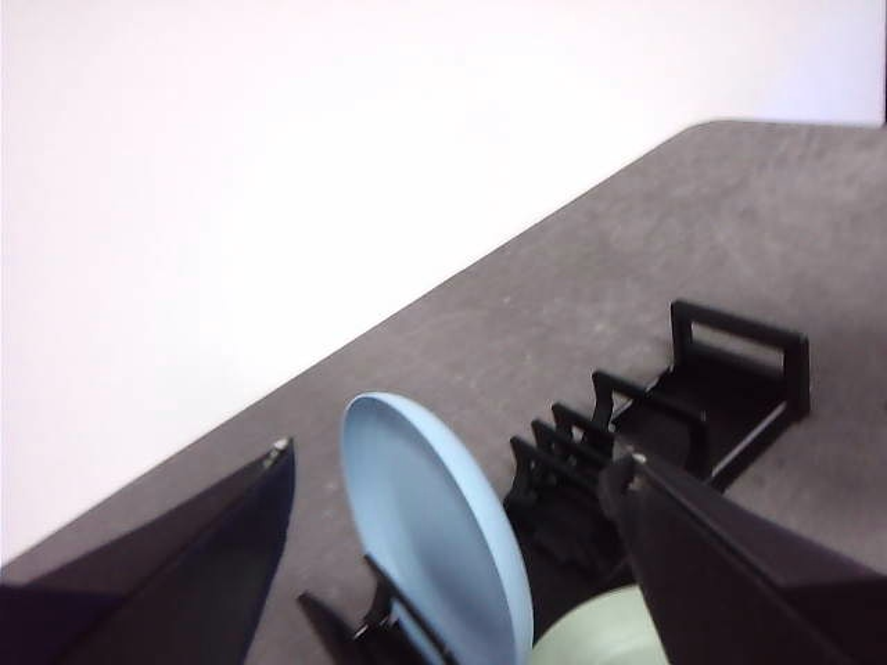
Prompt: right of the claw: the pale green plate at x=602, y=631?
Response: Yes

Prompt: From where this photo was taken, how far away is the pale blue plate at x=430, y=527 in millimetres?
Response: About 427 mm

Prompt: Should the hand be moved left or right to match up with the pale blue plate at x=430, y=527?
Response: Left

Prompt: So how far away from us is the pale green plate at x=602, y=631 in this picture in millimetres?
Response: About 410 mm

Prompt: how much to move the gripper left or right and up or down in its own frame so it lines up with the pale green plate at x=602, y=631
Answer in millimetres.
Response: 96 mm right, then 252 mm down

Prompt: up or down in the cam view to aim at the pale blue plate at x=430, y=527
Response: Down

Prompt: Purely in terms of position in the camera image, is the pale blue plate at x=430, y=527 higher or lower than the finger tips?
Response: Lower

